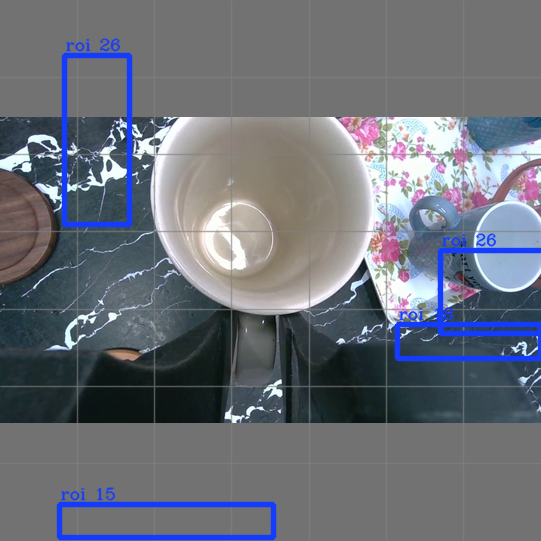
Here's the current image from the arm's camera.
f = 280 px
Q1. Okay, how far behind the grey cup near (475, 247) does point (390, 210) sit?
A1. approx. 83 millimetres

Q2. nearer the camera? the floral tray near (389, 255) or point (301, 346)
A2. point (301, 346)

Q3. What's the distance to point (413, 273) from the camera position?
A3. approx. 290 millimetres

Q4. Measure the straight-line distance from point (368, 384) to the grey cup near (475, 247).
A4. approx. 216 millimetres

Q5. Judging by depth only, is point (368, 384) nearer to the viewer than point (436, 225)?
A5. yes

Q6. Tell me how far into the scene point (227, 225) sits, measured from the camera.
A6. approx. 164 millimetres

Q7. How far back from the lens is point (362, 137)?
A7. approx. 276 millimetres

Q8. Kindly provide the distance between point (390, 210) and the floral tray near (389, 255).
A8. approx. 46 millimetres

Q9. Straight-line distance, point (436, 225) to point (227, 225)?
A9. approx. 199 millimetres

